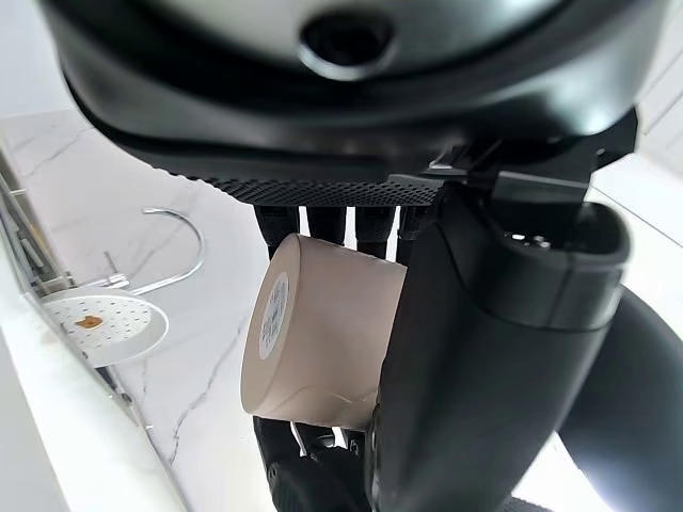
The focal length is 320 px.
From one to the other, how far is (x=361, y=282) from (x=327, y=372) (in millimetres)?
35

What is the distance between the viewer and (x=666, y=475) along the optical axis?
0.065 m

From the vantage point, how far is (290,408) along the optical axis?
113 mm

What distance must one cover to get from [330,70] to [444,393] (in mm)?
63

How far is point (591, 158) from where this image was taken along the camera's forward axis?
0.183 feet

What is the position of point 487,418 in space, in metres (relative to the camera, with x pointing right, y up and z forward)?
(0.026, -0.030, 0.066)

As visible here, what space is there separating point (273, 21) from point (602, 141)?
0.058 metres

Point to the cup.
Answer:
(321, 332)

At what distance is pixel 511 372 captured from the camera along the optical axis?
0.062 metres

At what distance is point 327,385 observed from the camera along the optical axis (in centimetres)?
11.1

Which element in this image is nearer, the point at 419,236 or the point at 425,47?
the point at 425,47

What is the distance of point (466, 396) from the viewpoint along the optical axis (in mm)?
65

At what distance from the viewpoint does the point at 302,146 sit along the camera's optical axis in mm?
58

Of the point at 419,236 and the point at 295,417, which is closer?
the point at 419,236

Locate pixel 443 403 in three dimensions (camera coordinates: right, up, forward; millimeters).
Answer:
(18, -28, 67)

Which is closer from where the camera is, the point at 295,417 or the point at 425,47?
the point at 425,47

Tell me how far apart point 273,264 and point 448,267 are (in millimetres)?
97

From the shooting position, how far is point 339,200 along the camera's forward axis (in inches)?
4.03
